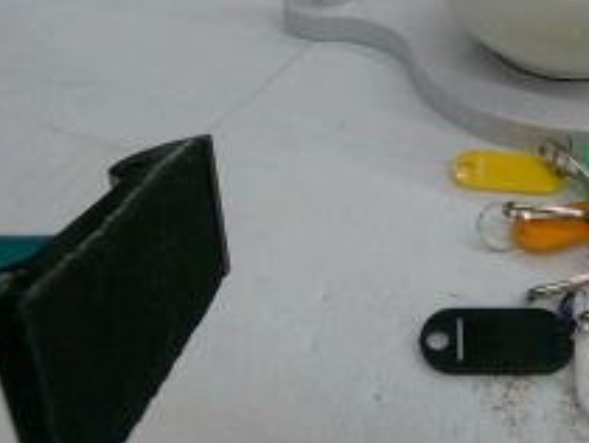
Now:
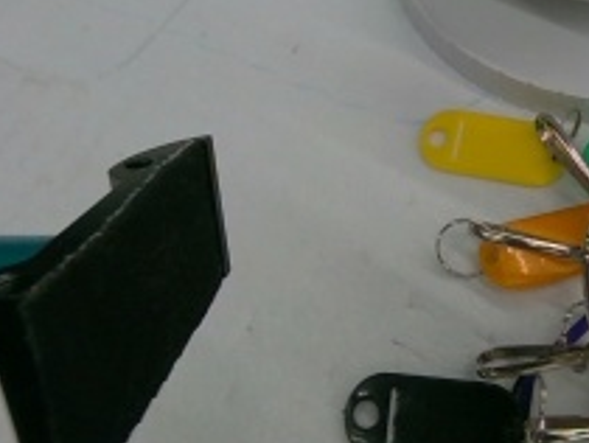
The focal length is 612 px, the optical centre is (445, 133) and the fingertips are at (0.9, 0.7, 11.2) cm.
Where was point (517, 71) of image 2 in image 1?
[521, 117]
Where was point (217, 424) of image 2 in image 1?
[304, 363]
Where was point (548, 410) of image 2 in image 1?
out of view
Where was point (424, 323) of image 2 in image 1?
[475, 282]
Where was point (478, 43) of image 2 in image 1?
[489, 103]
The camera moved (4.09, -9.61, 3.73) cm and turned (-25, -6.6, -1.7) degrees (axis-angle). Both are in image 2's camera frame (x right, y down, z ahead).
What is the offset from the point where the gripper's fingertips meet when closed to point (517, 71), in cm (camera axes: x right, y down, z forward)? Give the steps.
Match in image 1: (521, 117)
Lens distortion: small
With the camera's turn undone = (521, 117) rotated by (25, 6.6, 1.7) degrees = (613, -172)
Shift in y = -172 - 71 = -243 px
Pixels from centre = -172 - 133 = -305 px
Depth = (focal length * move down - pixels from centre * move ahead) / shift = (612 * (-9.61) - (-305) * 3.73) / (-243) = (-5881.32 - (-1137.65)) / (-243) = -4743.67 / (-243) = 19.5 cm
Right of the camera = (x - centre x) * depth / focal length = (517 - 445) * 19.5 / 612 = 2.3 cm
Down from the camera = (y - centre y) * depth / focal length = (71 - 133) * 19.5 / 612 = -2.0 cm
Offset = (right, down, depth) - fingertips = (2.3, -2.0, 19.5) - (0.9, 0.7, 11.2) = (1.4, -2.7, 8.3) cm
Between the fingers? no
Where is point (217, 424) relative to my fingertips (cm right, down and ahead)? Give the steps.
Match in image 1: (304, 363)
Lens distortion: small
With the camera's turn undone = (304, 363) rotated by (25, 6.6, 1.7) degrees = (381, 81)
Shift in y = 81 - 424 = -343 px
Pixels from centre = 81 - 133 = -52 px
Depth = (focal length * move down - pixels from centre * move ahead) / shift = (612 * (-9.61) - (-52) * 3.73) / (-343) = (-5881.32 - (-193.96)) / (-343) = -5687.36 / (-343) = 16.6 cm
Right of the camera = (x - centre x) * depth / focal length = (217 - 445) * 16.6 / 612 = -6.2 cm
Down from the camera = (y - centre y) * depth / focal length = (424 - 133) * 16.6 / 612 = 7.9 cm
Offset = (right, down, depth) - fingertips = (-6.2, 7.9, 16.6) - (0.9, 0.7, 11.2) = (-7.1, 7.2, 5.4) cm
Between the fingers? no
